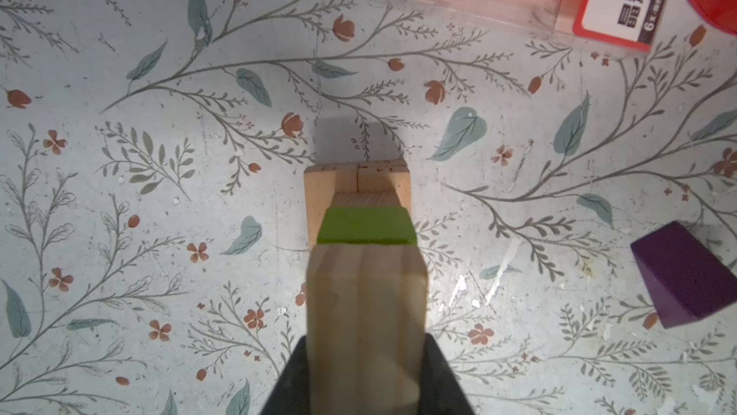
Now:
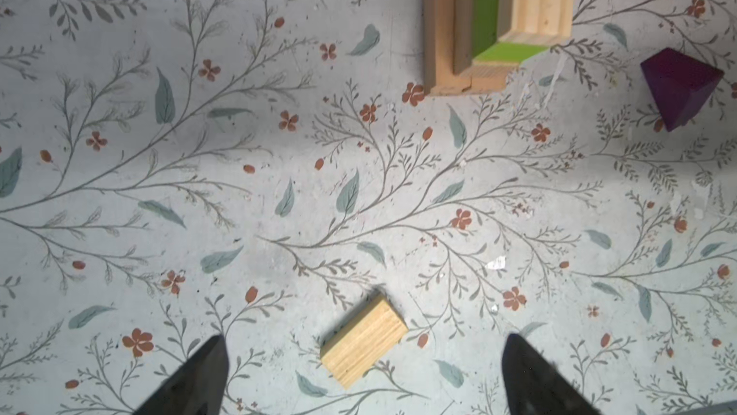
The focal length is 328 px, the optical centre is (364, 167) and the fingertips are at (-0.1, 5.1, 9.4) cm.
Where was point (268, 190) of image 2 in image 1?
[147, 401]
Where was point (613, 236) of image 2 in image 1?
out of view
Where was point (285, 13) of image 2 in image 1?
[140, 210]
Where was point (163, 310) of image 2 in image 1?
out of view
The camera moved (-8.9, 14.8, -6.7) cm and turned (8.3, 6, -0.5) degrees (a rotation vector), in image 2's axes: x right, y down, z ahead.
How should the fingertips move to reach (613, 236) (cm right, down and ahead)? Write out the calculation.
Same point in image 1: out of view, so can't triangulate
Estimated depth: about 26.6 cm
Right of the camera: about 20.2 cm
Down from the camera: about 5.2 cm
From the fingertips = (right, down, depth) - fingertips = (20.2, 5.2, 26.6) - (-0.1, 5.1, 9.4) = (20.3, 0.1, 17.2) cm
Would the fingertips close on that exact spot? no
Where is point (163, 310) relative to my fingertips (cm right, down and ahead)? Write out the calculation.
Same point in image 1: out of view, so can't triangulate
Estimated depth: about 23.1 cm
Right of the camera: about -14.2 cm
Down from the camera: about 9.4 cm
From the fingertips = (right, down, depth) - fingertips = (-14.2, 9.4, 23.1) - (-0.1, 5.1, 9.4) = (-14.1, 4.3, 13.7) cm
Would the fingertips close on that exact spot? no
